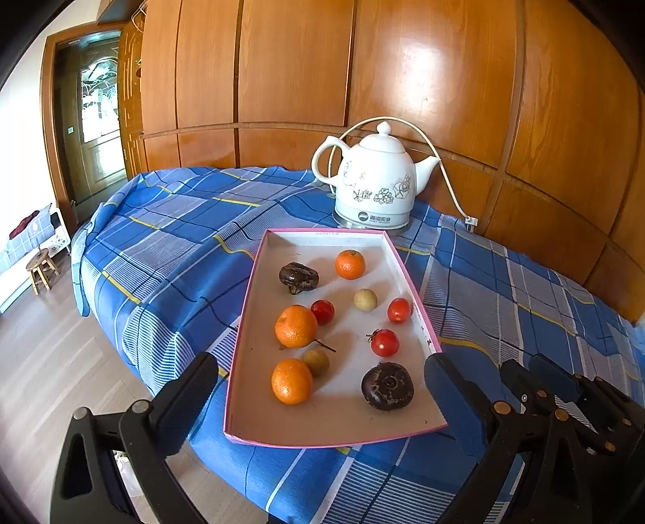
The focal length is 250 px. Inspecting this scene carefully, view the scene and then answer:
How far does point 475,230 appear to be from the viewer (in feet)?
1.69

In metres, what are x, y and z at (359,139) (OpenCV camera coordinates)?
(0.096, -0.350, 0.535)

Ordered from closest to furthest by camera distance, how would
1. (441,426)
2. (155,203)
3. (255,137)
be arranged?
1. (441,426)
2. (155,203)
3. (255,137)

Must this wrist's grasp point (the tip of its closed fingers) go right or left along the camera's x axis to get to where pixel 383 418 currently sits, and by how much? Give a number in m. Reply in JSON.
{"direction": "right", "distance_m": 0.055}

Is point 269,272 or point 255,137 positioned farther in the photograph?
point 255,137

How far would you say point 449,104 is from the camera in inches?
14.99

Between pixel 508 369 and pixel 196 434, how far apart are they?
256 millimetres

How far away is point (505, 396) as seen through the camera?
193mm

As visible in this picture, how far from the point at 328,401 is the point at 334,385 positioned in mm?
18

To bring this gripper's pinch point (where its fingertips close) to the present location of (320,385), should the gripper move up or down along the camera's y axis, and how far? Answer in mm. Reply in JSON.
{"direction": "down", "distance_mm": 59}

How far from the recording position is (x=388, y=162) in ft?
1.19

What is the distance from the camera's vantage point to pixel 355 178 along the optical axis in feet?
1.27

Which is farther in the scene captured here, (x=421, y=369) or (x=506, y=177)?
(x=506, y=177)

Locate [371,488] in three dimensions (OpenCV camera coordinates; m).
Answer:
(0.040, 0.165, 0.143)

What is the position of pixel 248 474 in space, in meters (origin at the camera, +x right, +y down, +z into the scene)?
(-0.058, 0.155, 0.149)

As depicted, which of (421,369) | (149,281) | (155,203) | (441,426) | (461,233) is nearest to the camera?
(441,426)

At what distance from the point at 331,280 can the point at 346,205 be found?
17.0 centimetres

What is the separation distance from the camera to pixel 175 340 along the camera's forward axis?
0.700 feet

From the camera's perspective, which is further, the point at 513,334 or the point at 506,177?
the point at 506,177

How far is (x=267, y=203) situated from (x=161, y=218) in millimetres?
262

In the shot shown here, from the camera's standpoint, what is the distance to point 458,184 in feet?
1.57

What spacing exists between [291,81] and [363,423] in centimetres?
74.1

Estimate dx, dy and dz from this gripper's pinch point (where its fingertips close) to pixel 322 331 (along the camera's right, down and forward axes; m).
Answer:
(0.002, 0.019, 0.129)

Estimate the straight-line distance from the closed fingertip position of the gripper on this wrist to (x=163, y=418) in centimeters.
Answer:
8.8

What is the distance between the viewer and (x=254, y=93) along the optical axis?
1.858ft

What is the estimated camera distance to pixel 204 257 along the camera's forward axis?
0.33m

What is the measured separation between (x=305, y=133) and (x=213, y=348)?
0.60m
